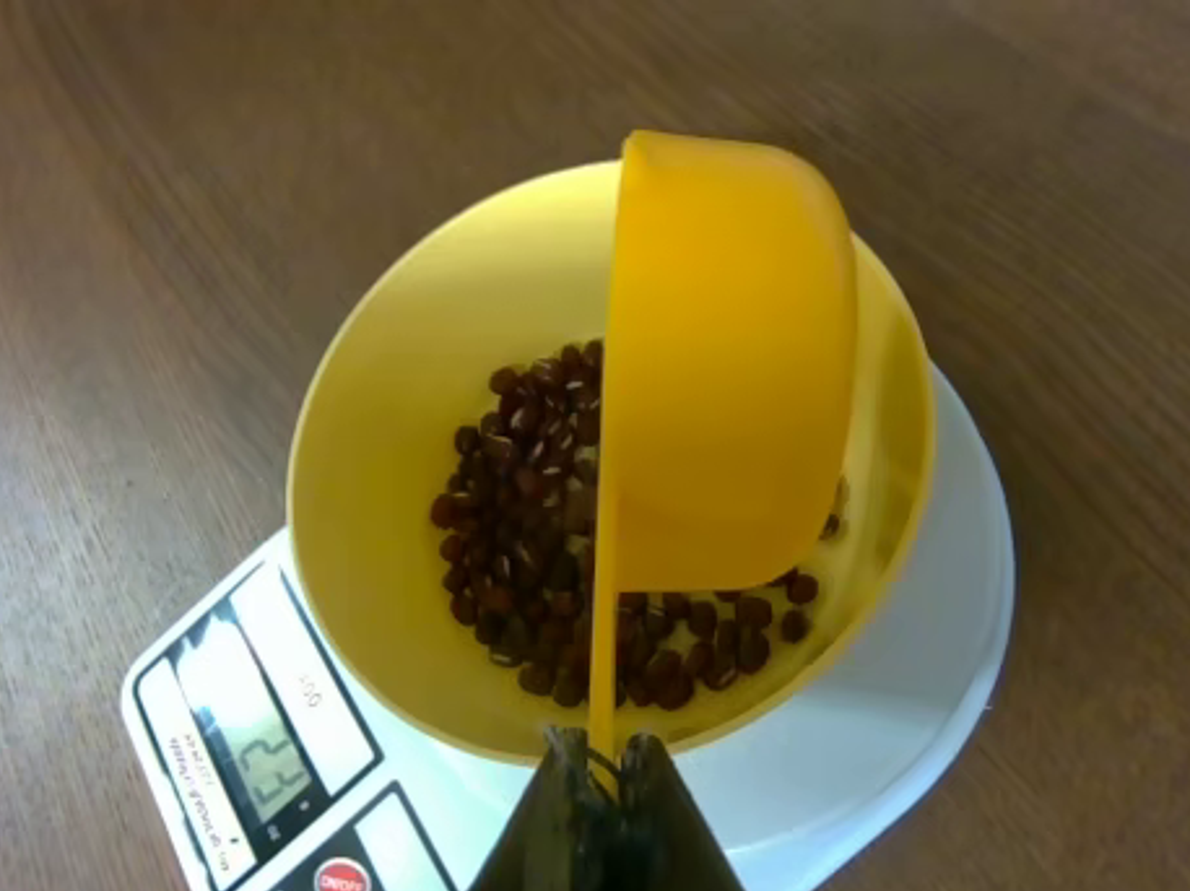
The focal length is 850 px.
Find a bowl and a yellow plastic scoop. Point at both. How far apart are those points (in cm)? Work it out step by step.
Bowl: pixel (489, 294), depth ≈ 19.1 cm
Yellow plastic scoop: pixel (734, 294), depth ≈ 10.8 cm
Offset in the image plane ≈ 4.7 cm
Depth offset = 19.1 - 10.8 = 8.3 cm
Distance = √(offset in the image plane² + depth offset²) = √(4.7² + 8.3²) = 9.5 cm
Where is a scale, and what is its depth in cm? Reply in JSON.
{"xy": [333, 816], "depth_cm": 20.0}
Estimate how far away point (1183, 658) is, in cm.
19.1
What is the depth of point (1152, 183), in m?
0.242
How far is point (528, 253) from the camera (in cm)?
18.7
